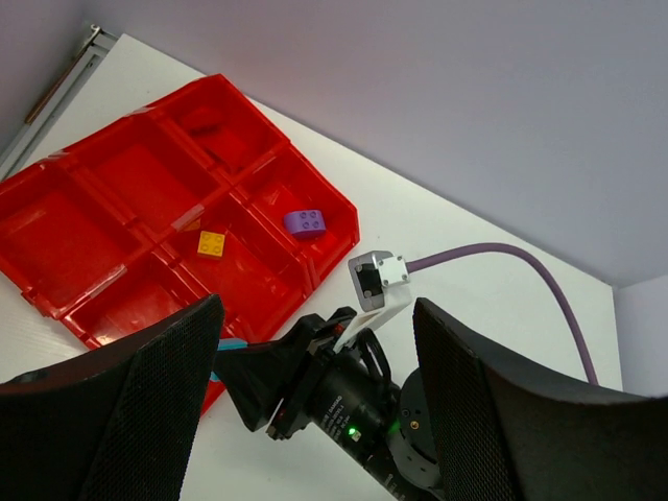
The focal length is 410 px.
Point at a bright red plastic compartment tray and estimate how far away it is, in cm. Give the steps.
Position in the image: (102, 219)
Opposite edges: (67, 327), (273, 125)
Apparent span = sqrt((273 - 67)**2 + (327 - 125)**2) = 289 px
Actual span ~ 35.4 cm
Depth = focal length * actual span / apparent span = 410 * 35.4 / 289 = 50.2 cm
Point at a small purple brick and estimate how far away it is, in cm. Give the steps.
Position in the image: (303, 223)
Opposite edges: (304, 210), (304, 238)
Apparent span = 238 - 210 = 28 px
Actual span ~ 4.1 cm
Depth = focal length * actual span / apparent span = 410 * 4.1 / 28 = 60.0 cm
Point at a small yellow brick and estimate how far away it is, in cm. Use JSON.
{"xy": [212, 242], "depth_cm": 54.3}
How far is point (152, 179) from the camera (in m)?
0.56
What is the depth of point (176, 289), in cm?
48.6
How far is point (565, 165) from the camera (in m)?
0.66
